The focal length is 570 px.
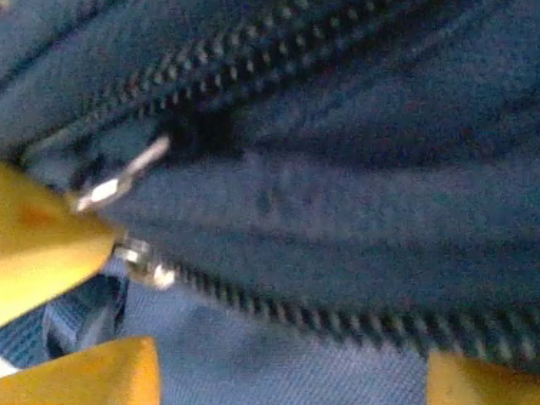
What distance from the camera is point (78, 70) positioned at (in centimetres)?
8.2

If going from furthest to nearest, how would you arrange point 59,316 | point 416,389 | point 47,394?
point 59,316
point 416,389
point 47,394

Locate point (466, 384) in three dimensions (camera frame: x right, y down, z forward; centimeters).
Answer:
(2.7, 2.5, 7.8)

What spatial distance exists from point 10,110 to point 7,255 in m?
0.022

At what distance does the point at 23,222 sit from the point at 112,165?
0.050 feet

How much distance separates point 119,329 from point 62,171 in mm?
63

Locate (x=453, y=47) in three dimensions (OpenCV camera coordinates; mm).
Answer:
(28, -24, 85)

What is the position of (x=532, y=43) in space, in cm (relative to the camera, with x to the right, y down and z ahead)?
(4.0, -2.4, 8.2)

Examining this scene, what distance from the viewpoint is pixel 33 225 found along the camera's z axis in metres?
0.086

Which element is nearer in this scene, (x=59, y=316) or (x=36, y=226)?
(x=36, y=226)

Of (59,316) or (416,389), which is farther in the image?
(59,316)

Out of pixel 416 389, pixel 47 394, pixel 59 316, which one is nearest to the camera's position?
pixel 47 394

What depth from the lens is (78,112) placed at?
0.084m

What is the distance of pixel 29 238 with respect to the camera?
8.4 centimetres

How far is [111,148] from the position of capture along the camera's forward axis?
0.087m

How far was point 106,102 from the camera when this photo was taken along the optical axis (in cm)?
8.4

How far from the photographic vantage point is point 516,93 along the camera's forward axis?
0.083 meters

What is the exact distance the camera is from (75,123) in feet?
0.280

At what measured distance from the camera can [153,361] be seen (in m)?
0.094

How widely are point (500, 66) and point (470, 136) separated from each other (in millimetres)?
12

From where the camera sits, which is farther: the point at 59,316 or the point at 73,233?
the point at 59,316

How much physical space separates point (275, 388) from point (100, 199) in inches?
2.11
